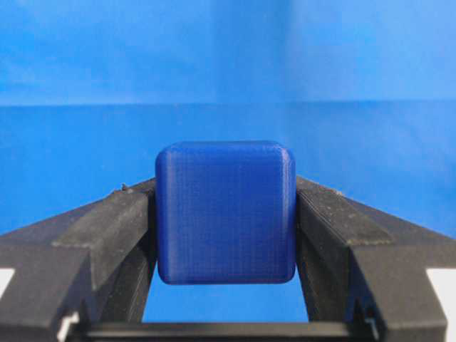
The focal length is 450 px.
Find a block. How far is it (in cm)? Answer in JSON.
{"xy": [226, 211], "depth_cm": 13.4}
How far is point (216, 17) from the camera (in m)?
0.378
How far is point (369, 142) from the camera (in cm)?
38.2
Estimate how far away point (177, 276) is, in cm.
13.5
